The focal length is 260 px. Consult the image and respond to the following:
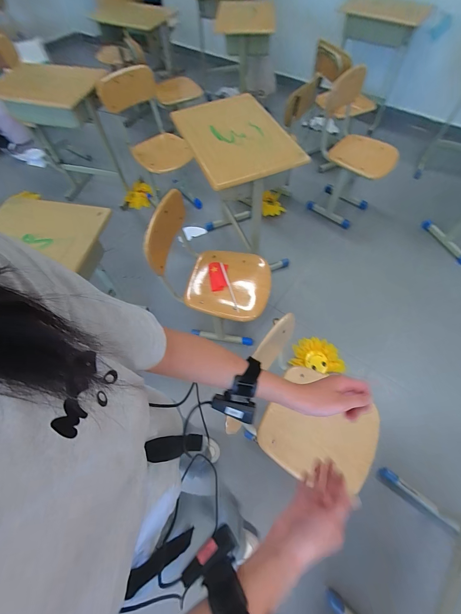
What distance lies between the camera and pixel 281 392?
0.379 m

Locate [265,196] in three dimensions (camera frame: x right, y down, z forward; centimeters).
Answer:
(29.4, -92.3, 217.5)

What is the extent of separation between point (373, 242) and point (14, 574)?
7.679 ft

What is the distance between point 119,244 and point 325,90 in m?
1.729

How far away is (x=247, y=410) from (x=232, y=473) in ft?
3.540

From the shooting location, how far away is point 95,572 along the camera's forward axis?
210mm

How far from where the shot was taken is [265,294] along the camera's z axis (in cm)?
115.3

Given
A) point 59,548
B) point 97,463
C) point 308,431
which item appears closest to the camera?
point 59,548

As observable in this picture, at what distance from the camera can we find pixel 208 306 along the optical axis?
1127 millimetres

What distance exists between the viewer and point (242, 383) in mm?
377

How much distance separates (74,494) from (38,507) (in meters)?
0.028

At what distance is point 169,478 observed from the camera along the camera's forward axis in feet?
1.295

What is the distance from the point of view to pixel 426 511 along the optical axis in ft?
3.498

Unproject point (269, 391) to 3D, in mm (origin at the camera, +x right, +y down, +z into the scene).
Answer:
(56, 124, 381)

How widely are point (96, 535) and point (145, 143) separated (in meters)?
2.004

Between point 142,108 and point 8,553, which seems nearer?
point 8,553

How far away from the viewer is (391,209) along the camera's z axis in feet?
6.468

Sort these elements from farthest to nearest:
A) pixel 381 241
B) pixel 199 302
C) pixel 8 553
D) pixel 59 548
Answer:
1. pixel 381 241
2. pixel 199 302
3. pixel 59 548
4. pixel 8 553

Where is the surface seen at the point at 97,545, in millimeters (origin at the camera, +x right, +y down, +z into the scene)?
(-109, 196, 215)

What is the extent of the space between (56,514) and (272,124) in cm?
144.1

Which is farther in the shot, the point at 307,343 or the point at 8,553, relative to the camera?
the point at 307,343

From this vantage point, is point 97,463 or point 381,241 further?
point 381,241

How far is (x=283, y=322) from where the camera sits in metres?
0.711
